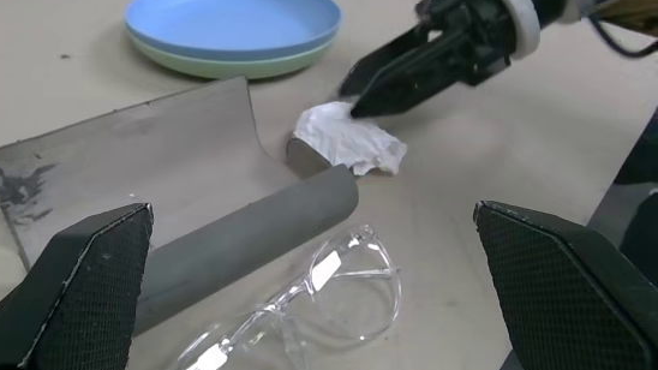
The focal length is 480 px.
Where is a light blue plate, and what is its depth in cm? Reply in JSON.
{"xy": [229, 19], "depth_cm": 44.2}
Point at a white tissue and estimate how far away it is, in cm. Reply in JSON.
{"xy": [360, 145], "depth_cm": 27.4}
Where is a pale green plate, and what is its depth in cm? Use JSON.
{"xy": [208, 69], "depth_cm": 35.0}
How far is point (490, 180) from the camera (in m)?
0.29
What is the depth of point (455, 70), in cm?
27.3
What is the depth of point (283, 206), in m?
0.22
